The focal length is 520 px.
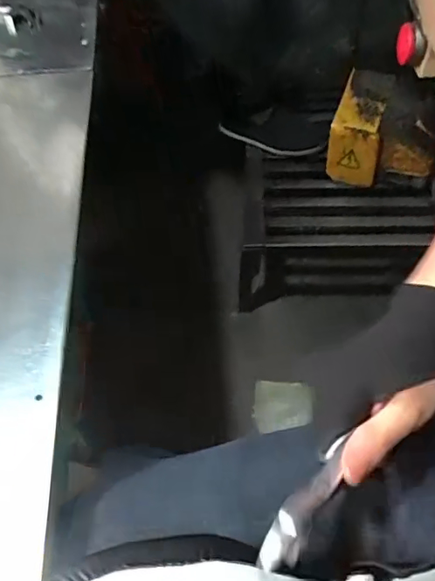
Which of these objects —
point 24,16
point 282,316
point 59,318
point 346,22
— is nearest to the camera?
point 59,318

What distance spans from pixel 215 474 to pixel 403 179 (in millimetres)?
916

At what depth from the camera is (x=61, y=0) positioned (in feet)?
2.782

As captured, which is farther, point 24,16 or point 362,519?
point 24,16

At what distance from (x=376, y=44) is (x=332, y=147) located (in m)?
0.282

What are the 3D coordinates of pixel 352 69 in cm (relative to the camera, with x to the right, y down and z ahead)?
(31.0, -50.8, 118.3)

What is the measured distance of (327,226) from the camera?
1128 millimetres

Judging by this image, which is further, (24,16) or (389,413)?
(24,16)

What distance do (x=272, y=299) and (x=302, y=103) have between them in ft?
1.591

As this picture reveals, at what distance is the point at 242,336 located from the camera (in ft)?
4.408

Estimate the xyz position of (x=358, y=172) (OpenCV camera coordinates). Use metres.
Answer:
(0.308, -0.258, 1.132)

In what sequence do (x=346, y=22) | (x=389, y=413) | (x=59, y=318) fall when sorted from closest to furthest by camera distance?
(x=389, y=413) → (x=59, y=318) → (x=346, y=22)

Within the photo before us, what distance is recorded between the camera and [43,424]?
1.353 ft

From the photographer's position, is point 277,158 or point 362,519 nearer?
point 362,519

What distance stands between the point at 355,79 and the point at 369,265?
43.5 cm

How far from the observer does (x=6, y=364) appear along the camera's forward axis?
42.9cm

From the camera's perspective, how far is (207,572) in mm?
315

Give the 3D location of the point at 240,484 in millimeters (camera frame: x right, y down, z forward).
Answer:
(18, 148, 401)

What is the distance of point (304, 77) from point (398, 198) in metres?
0.351

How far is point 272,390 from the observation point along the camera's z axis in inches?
25.24

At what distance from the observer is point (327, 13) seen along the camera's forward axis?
1040 millimetres

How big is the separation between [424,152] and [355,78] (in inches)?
9.22

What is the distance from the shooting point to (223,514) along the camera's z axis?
38.2 cm
